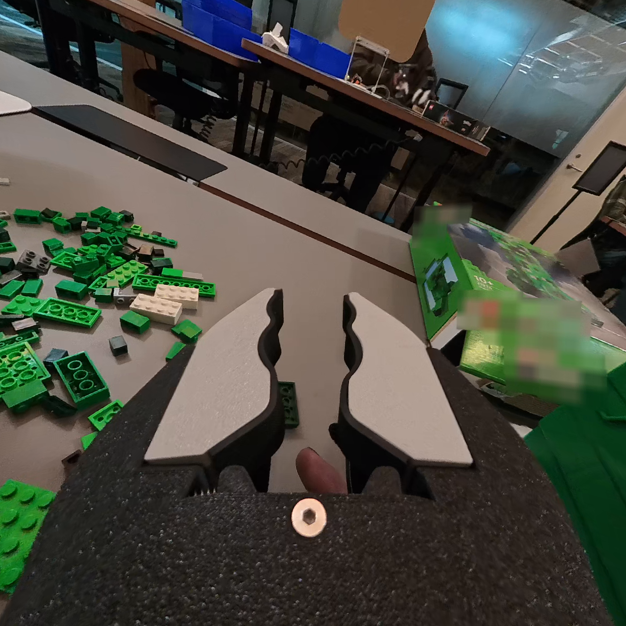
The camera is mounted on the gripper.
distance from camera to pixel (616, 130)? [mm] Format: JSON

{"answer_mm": 2849}

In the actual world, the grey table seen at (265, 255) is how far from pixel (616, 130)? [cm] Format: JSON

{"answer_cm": 425.7}

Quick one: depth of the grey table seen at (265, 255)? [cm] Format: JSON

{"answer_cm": 34.0}

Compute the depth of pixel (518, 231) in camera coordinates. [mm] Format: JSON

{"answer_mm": 3538}

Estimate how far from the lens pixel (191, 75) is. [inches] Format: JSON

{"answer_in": 80.3}

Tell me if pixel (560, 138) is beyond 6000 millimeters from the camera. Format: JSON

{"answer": false}

